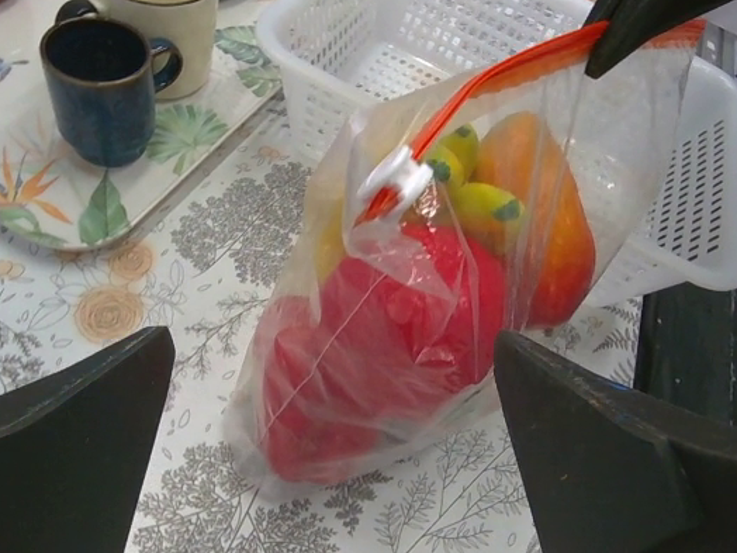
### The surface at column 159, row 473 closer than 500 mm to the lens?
yes

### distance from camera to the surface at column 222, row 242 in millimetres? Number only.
374

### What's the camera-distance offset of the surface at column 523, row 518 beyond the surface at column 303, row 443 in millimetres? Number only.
87

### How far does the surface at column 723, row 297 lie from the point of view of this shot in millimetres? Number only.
483

